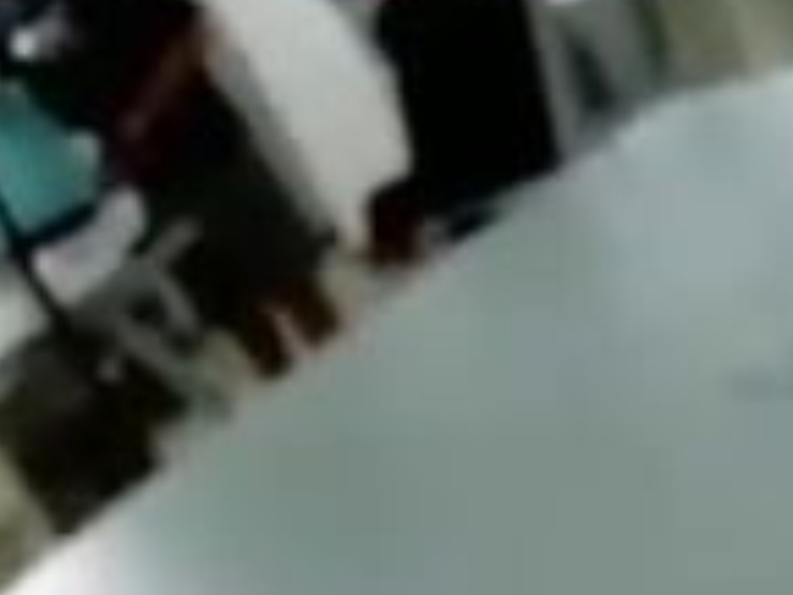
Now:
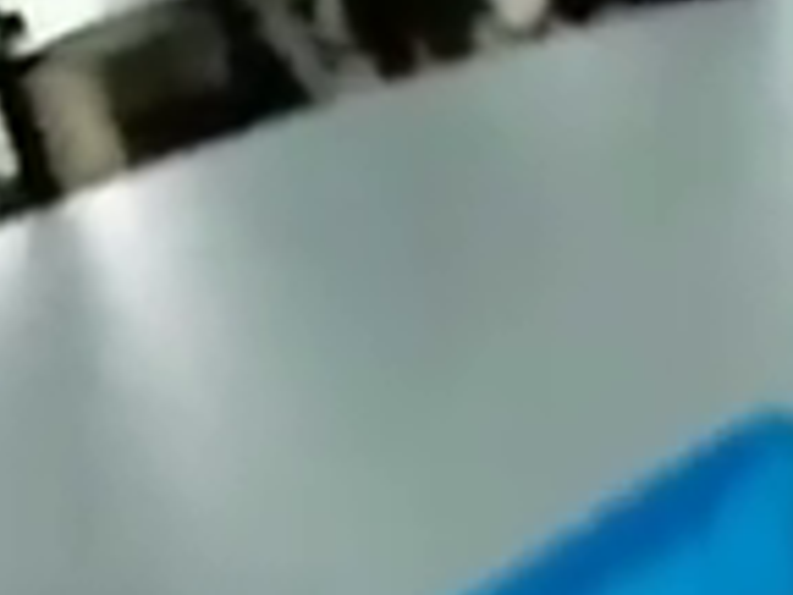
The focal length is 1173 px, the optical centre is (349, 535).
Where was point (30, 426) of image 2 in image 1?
out of view
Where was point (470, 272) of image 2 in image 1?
out of view
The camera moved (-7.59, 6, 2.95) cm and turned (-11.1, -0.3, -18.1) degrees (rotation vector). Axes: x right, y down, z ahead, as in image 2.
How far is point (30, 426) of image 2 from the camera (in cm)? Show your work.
In image 1: out of view, so can't triangulate
Depth by eye ≈ 45.8 cm
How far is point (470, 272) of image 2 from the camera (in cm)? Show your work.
In image 1: out of view, so can't triangulate
Depth by eye ≈ 49.0 cm
